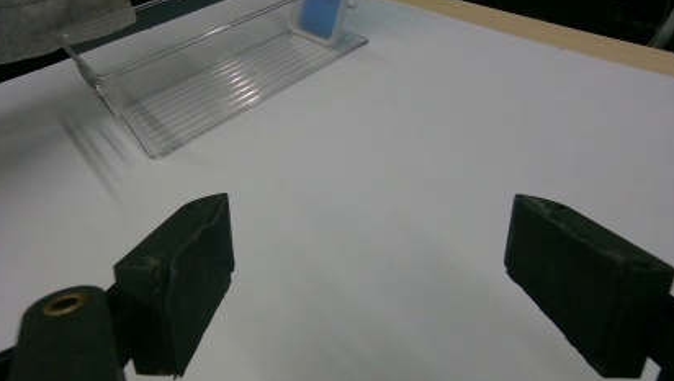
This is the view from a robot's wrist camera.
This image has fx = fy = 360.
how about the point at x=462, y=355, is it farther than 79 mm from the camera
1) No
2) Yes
2
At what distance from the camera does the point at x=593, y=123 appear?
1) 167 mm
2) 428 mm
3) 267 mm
3
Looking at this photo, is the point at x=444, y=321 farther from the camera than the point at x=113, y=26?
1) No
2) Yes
1
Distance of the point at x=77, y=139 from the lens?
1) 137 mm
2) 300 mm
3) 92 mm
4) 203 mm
2
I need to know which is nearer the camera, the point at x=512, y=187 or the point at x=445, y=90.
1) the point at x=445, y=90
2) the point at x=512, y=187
2
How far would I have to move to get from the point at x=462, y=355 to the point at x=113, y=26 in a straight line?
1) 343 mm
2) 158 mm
1
